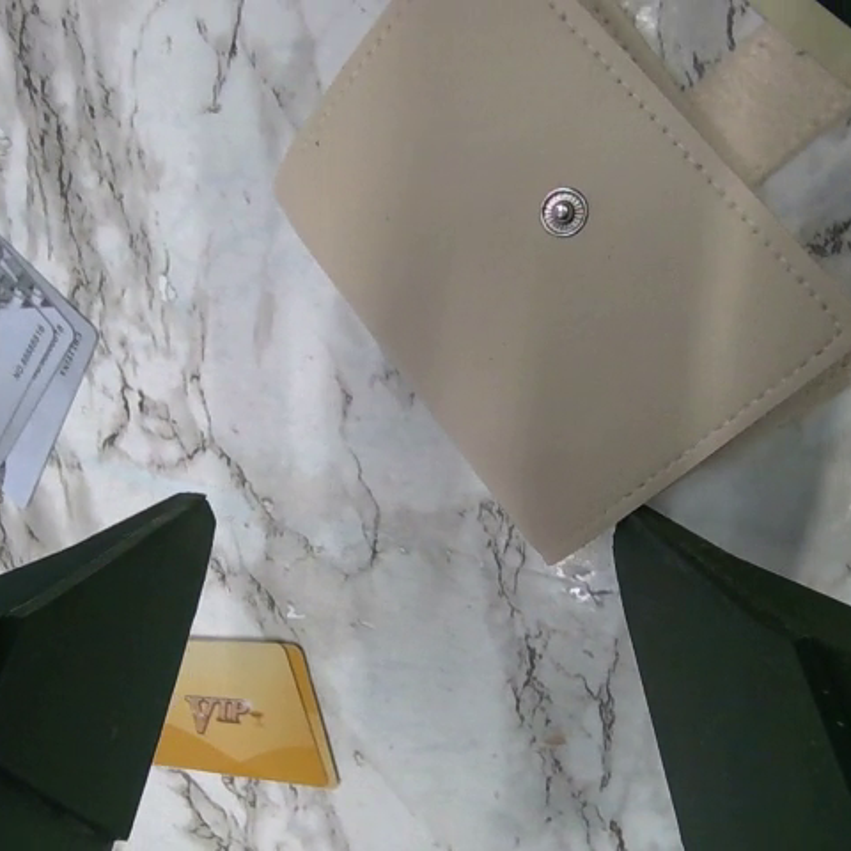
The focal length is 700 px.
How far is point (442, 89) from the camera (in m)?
0.131
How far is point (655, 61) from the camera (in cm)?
13.0
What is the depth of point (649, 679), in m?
0.126
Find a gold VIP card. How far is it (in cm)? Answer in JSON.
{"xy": [243, 713], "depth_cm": 23.1}
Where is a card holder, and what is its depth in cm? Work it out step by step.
Position in the image: (585, 359)
Edges: (389, 353), (690, 125)
Size in the image = sqrt((690 - 389)^2 + (353 - 125)^2) = 378 px
True size: about 7.4 cm
Depth = focal length * true size / size in the image = 700 * 7.4 / 378 = 13.7 cm
